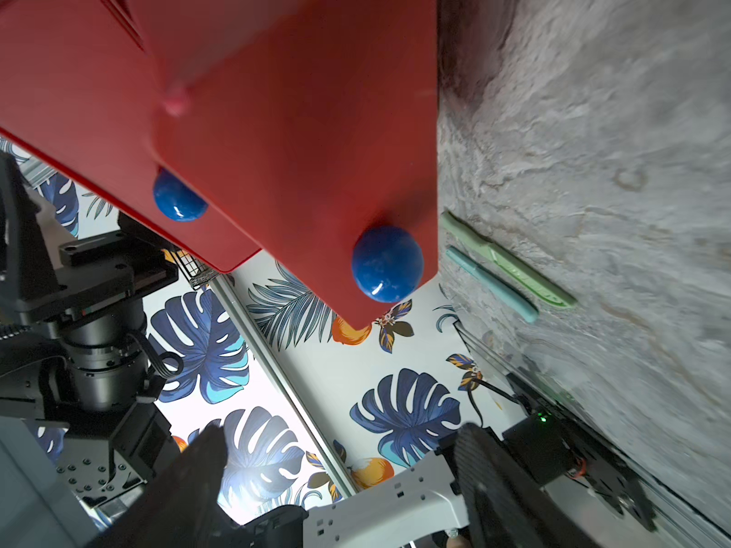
Of the spot at pixel (x=674, y=149) and the spot at pixel (x=315, y=391), the one nearer the lens is the spot at pixel (x=674, y=149).
Of the spot at pixel (x=273, y=498) and the spot at pixel (x=381, y=500), the one nearer the lens is the spot at pixel (x=381, y=500).
Of the spot at pixel (x=116, y=436) and the spot at pixel (x=561, y=274), the one nearer the lens is the spot at pixel (x=561, y=274).
Along the camera's viewing axis, the spot at pixel (x=686, y=79) is 10.7 centimetres out.
Straight-line distance, the spot at pixel (x=381, y=500) to the spot at pixel (x=273, y=498): 44.6 centimetres.
The straight-line distance between the spot at pixel (x=686, y=79) and the spot at pixel (x=561, y=274) is 14.0 centimetres.
